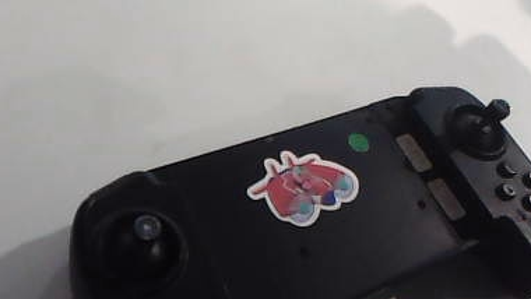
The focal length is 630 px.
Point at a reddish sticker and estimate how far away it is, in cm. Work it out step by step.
Location: (306, 186)
Edge pixels: (265, 173), (340, 205)
Size in the image = √((340 - 265)² + (205 - 173)²) = 82 px
True size ≈ 3.5 cm
Distance = focal length · true size / size in the image = 630 · 3.5 / 82 = 26.9 cm
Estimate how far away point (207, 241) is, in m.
0.236
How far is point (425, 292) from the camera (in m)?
0.293
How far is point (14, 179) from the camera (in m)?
0.267
